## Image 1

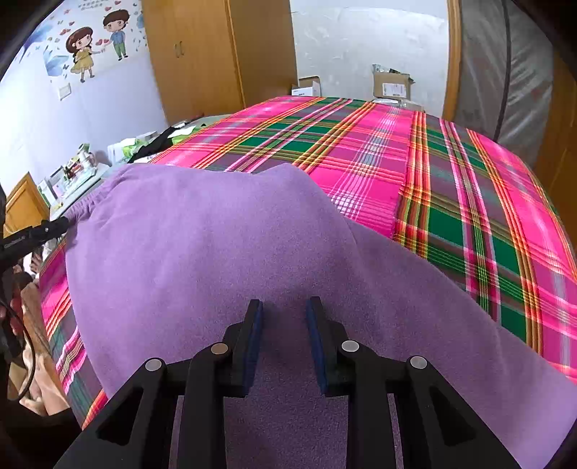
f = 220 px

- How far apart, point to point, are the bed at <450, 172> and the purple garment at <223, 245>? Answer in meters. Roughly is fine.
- 0.29 m
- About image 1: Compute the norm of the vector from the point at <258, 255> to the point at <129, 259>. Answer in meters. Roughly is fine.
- 0.12 m
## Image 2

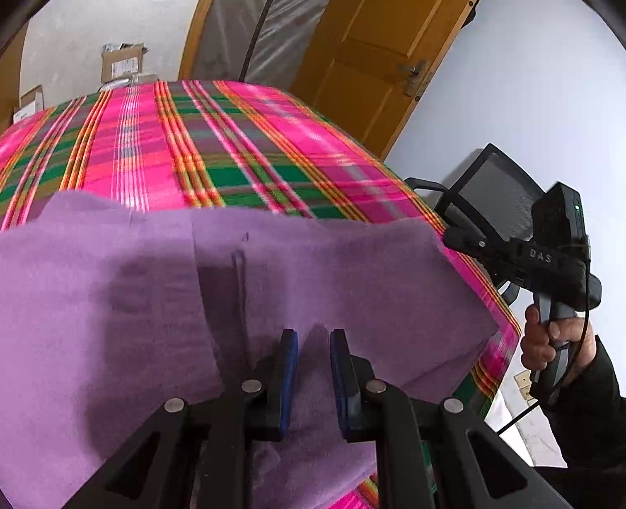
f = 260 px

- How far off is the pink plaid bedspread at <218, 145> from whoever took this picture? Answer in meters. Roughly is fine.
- 0.27 m
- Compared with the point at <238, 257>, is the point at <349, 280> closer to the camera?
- no
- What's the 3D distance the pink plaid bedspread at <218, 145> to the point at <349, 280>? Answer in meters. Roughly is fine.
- 0.22 m
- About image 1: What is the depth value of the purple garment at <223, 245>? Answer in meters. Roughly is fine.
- 0.15 m
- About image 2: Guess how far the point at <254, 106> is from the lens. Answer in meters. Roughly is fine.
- 0.41 m
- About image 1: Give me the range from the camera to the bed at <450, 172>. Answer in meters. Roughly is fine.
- 0.22 m
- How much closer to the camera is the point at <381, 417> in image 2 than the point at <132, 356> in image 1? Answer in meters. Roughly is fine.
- 0.04 m
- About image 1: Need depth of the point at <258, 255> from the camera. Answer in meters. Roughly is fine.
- 0.14 m
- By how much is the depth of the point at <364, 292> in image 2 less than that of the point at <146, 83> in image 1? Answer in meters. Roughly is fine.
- 0.85 m
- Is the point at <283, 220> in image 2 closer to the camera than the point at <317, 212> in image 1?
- no
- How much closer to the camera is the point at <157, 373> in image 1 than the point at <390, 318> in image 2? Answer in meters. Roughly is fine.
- 0.10 m
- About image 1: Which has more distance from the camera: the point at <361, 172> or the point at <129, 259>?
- the point at <361, 172>
